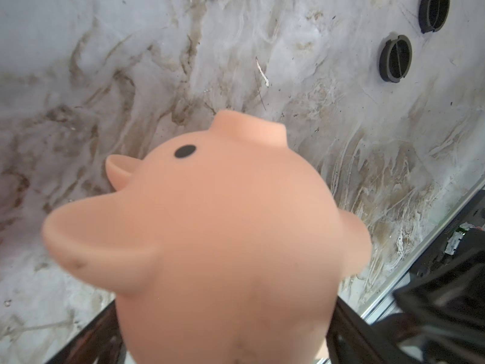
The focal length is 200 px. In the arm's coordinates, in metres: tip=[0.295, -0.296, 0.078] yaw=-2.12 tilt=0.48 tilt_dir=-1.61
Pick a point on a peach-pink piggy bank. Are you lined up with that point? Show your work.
Peach-pink piggy bank: pixel (198, 252)
Going straight down, the gripper lands at: (192, 241)
Gap right in the image ≈ -0.020 m (measured parallel to the ground, though from here the point appears right of the landing spot)
Gap up in the image ≈ 0.042 m (measured parallel to the ground, though from here the point appears below the landing spot)
Image right, in the arm's axes = (cos(yaw), sin(yaw)) = (cos(-2.12), sin(-2.12)) = (-0.522, -0.853)
Image up, in the arm's axes = (-sin(yaw), cos(yaw)) = (0.853, -0.522)
Move = gap right * image right + gap up * image up = -0.020 * (-0.522, -0.853) + 0.042 * (0.853, -0.522) = (0.046, -0.005) m
Goal = tip + move = (0.295, -0.296) + (0.046, -0.005) = (0.341, -0.301) m
Distance to move = sqrt(0.046^2 + (-0.005)^2) = 0.046 m
Lined up (within 0.02 m)? 0.046 >= 0.02, so no
